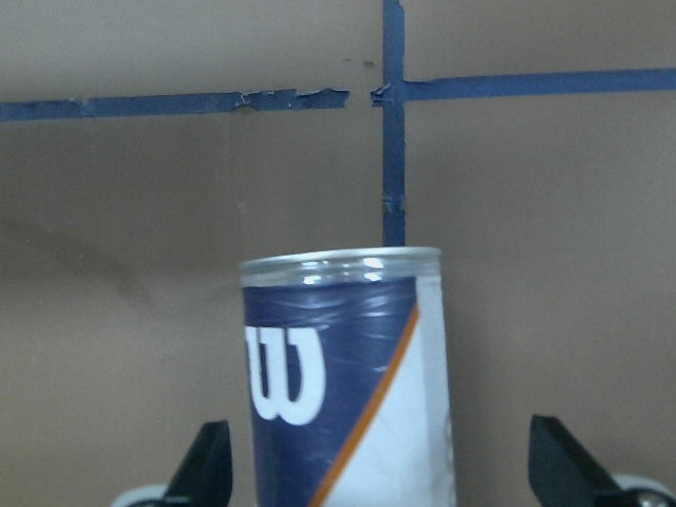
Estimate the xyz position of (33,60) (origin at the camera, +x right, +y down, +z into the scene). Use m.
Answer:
(-0.163, -0.100, 0.255)

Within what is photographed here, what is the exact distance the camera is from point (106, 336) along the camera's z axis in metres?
0.239

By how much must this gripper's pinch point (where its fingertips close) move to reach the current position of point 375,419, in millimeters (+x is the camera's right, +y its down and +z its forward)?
(-1, -8, -10)

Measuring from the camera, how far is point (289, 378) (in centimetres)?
15.5

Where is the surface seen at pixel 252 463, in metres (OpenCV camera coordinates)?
(-0.042, 0.099, 0.226)

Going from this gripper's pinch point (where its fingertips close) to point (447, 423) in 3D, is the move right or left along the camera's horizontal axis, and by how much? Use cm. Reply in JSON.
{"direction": "right", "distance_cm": 2.4}

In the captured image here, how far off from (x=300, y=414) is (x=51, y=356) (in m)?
0.159

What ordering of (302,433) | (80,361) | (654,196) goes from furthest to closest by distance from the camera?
(80,361) → (654,196) → (302,433)

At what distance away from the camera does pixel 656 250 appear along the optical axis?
0.692 ft

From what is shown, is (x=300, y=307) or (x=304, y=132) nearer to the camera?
(x=300, y=307)

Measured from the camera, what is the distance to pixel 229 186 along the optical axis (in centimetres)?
23.6

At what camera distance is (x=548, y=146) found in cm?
21.9

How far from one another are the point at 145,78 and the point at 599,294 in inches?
9.41

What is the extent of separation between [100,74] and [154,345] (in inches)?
5.55

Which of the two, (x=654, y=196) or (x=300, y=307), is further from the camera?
(x=654, y=196)

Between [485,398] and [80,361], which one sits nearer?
[485,398]

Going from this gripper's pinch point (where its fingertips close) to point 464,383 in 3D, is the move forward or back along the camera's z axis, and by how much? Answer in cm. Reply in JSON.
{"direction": "forward", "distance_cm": 5.7}

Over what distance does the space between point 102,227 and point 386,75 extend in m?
0.158

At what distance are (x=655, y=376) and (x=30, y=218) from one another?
0.998 ft

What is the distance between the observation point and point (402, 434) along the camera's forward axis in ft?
0.496

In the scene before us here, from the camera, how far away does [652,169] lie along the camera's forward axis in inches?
8.40

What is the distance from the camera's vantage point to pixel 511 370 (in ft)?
0.704

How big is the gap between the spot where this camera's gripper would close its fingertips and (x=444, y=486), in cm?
2.8

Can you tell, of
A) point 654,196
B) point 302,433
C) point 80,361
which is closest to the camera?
point 302,433

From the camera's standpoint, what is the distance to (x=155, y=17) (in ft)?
0.813

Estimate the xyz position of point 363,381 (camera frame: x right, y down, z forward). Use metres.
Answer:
(0.006, 0.040, 0.150)

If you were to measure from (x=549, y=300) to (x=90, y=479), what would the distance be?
0.760 feet
